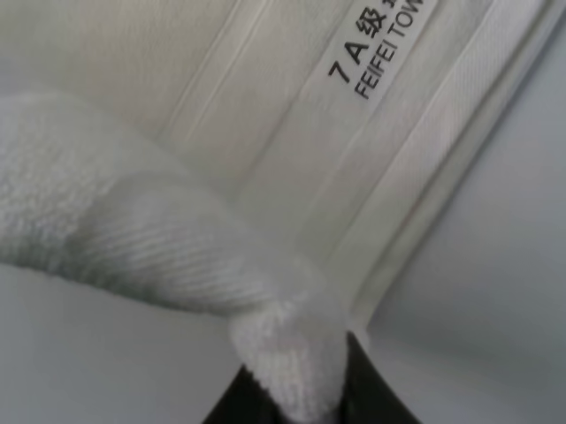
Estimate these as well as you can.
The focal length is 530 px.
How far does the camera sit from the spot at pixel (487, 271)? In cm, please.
23cm
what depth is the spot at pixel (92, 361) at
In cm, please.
25cm
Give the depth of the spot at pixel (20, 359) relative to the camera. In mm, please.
252mm
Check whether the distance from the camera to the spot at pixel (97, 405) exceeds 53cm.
no
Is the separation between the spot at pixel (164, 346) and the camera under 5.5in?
no
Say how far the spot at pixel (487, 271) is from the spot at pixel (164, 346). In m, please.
0.15m
